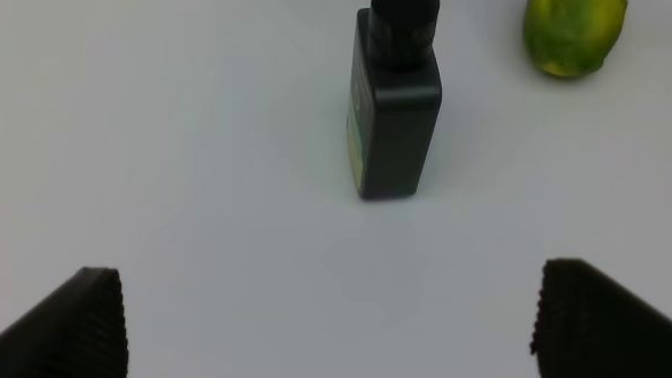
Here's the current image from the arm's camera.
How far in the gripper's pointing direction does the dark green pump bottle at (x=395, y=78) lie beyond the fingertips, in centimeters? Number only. 21.4
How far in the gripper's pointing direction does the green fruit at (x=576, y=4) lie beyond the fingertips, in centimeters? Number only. 32.5
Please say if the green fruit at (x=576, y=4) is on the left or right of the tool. right
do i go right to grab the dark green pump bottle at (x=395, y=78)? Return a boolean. True
